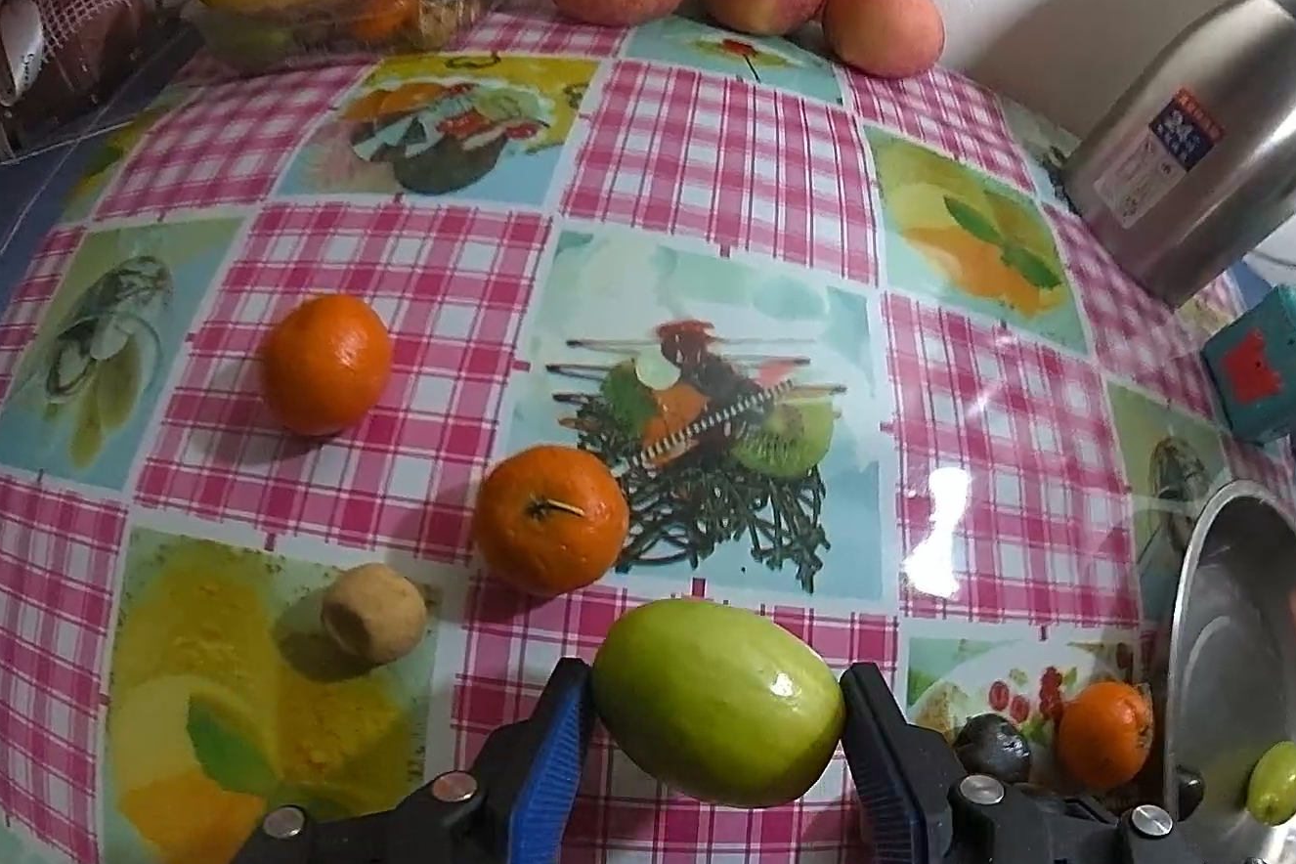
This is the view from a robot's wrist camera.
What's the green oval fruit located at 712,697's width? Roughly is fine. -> approx. 5 centimeters
